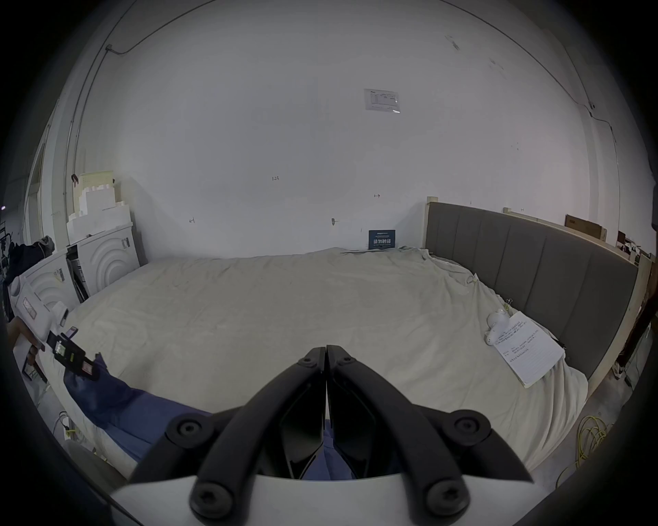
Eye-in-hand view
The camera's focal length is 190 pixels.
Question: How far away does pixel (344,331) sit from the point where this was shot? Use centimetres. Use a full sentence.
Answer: From where the picture was taken, pixel (344,331) is about 49.1 centimetres away.

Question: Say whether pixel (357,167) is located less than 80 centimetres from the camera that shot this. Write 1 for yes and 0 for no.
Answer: 0

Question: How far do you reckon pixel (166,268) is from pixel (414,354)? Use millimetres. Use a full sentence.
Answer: From pixel (166,268) to pixel (414,354) it is 1374 millimetres.

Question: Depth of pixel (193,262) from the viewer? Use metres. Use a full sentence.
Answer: Relative to the camera, pixel (193,262) sits at a depth of 1.065 metres.

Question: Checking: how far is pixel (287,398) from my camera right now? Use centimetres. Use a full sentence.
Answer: Pixel (287,398) has a depth from the camera of 5.9 centimetres.

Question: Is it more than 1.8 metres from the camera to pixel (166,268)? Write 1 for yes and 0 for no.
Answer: 0

